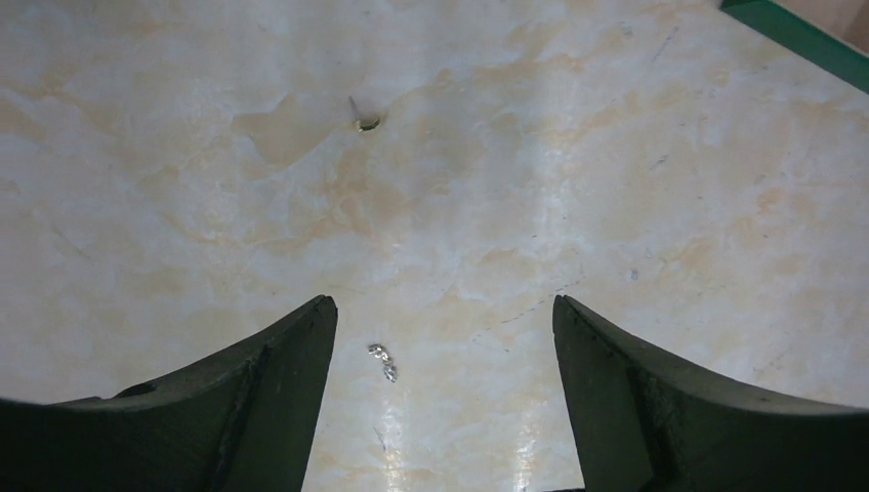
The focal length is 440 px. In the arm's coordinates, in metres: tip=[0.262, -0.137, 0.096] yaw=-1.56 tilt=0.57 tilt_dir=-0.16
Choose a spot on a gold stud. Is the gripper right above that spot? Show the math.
Gold stud: at (365, 120)
Spot straight below the gripper: (424, 233)
Gap right in the image ≈ -0.026 m
Gap up in the image ≈ 0.056 m
Image right, in the arm's axes = (cos(yaw), sin(yaw)) = (cos(-1.56), sin(-1.56)) = (0.011, -1.000)
Image up, in the arm's axes = (-sin(yaw), cos(yaw)) = (1.000, 0.011)
Move = gap right × image right + gap up × image up = -0.026 × (0.011, -1.000) + 0.056 × (1.000, 0.011) = (0.056, 0.027) m
Goal = tip + move = (0.262, -0.137) + (0.056, 0.027) = (0.318, -0.110) m
Length of the move = √(0.056² + 0.027²) = 0.062 m
Lined up (within 0.02 m)? 0.062 ≥ 0.02, so no
